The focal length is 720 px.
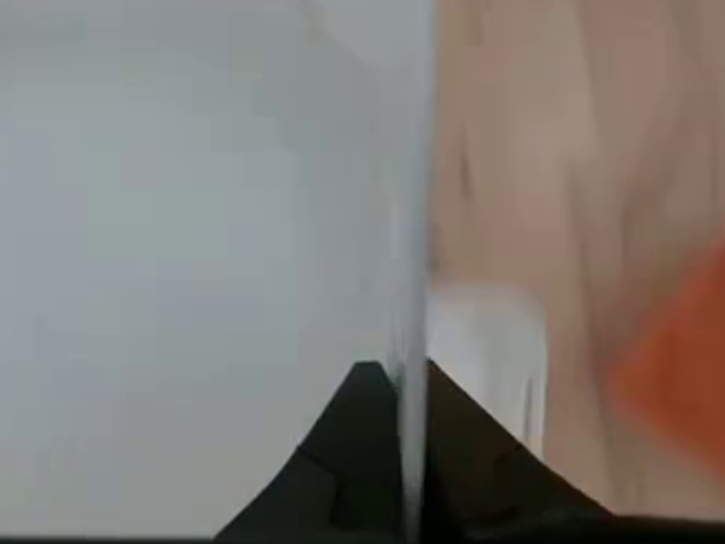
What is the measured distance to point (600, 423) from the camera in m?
0.407

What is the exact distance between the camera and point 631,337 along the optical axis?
40.8 cm

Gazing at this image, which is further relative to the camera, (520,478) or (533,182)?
(533,182)

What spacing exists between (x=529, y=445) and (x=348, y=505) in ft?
1.185

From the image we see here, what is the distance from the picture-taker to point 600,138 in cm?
41.1

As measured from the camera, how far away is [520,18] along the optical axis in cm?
41.2

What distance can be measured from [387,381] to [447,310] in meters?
0.315

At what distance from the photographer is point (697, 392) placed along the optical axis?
40.0cm

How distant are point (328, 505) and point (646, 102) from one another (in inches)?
15.70

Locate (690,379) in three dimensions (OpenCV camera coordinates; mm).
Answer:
(176, 58, 401)

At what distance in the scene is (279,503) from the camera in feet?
0.208

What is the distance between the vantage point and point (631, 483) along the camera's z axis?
0.406m

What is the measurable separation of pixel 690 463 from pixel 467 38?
0.265 meters

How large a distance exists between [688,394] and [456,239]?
14.9 cm

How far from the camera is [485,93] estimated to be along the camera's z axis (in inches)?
16.25

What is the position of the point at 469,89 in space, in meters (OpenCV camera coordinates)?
(0.060, -0.104, 0.413)

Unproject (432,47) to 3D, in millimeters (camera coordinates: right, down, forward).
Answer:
(39, -128, 413)

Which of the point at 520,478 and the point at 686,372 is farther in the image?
the point at 686,372

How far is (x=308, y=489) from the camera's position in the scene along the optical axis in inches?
2.60
